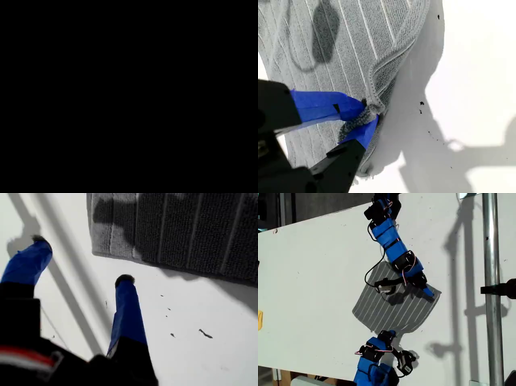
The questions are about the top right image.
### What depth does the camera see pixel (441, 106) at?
I'd say 161 mm.

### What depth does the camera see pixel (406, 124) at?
I'd say 182 mm.

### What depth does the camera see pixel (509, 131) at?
I'd say 135 mm.

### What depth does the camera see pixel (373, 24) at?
I'd say 167 mm.

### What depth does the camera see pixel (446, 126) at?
I'd say 161 mm.

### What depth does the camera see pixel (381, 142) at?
I'd say 201 mm.

